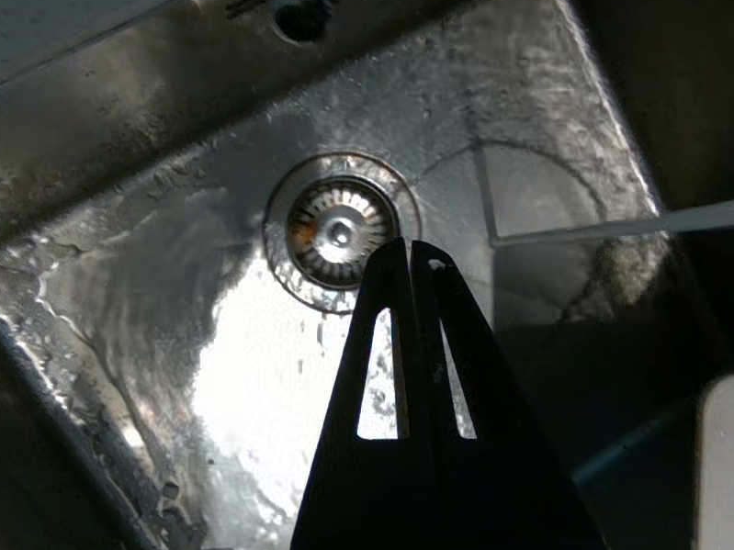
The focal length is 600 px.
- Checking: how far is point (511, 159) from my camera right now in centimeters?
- ~45.2 centimeters
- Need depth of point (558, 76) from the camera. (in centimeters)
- ~44.9 centimeters
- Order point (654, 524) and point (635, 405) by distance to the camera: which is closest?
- point (654, 524)
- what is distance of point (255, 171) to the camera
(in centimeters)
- ~41.8 centimeters
